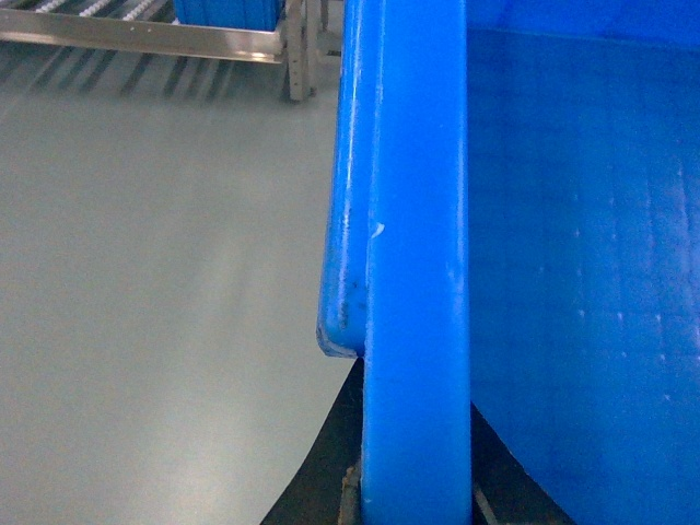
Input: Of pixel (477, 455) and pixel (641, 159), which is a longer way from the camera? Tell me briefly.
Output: Pixel (641, 159), I'd say.
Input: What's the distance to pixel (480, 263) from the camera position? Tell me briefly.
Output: Approximately 25.7 cm.
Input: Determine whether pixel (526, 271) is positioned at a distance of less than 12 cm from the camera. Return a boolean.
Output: false
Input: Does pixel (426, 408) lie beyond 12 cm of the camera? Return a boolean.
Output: false
